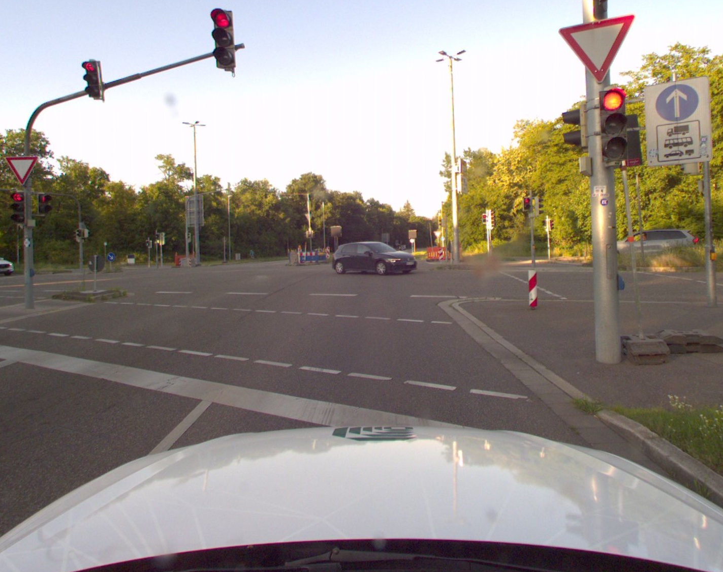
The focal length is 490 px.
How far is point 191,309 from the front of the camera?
11.9 metres

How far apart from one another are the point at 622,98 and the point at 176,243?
220 feet

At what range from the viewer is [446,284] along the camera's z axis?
15915 mm

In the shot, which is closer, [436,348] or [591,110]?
[591,110]

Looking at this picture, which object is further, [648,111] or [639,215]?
[639,215]

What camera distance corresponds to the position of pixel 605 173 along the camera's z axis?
228 inches

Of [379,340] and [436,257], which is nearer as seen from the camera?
[379,340]

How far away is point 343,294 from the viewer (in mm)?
14174

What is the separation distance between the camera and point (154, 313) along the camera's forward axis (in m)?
11.4

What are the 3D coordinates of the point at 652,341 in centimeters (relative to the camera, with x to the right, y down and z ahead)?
(338, 63, 579)

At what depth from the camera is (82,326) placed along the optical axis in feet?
32.1

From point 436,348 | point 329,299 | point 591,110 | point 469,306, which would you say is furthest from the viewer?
point 329,299

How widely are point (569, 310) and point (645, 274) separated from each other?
8154 millimetres

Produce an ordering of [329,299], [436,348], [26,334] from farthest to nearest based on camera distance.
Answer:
[329,299]
[26,334]
[436,348]

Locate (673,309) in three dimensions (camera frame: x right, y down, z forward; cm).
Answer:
(587, 43, 932)

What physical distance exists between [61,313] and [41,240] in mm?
61966

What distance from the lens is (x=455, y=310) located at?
1049 cm

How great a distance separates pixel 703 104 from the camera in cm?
510

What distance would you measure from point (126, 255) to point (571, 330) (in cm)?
6586

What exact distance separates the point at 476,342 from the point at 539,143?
50.0 m

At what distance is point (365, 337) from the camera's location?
7864 millimetres

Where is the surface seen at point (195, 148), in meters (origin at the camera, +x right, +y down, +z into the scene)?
(-17.06, -13.90, 49.44)

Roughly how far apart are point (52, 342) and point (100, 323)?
2133 mm
